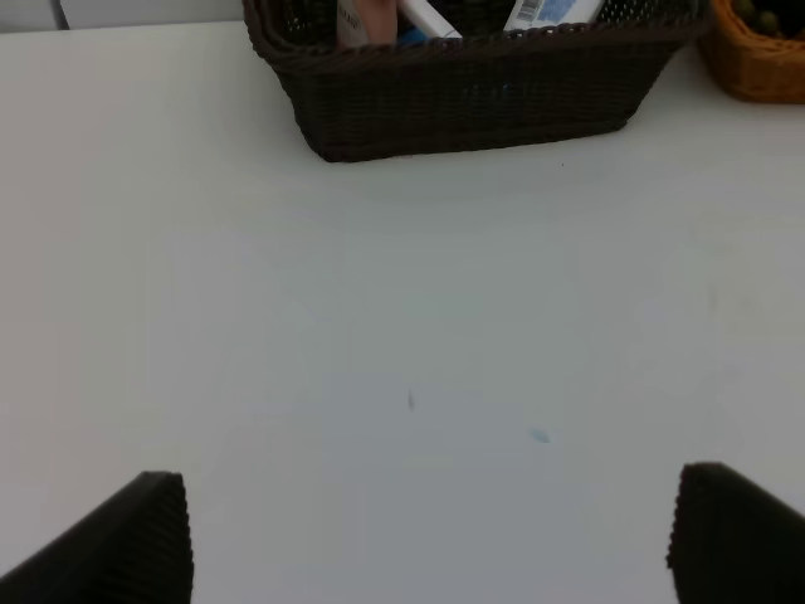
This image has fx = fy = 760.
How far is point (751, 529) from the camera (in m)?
0.10
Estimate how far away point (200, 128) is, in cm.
55.2
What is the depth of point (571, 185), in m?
0.53
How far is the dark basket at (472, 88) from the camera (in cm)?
48.8
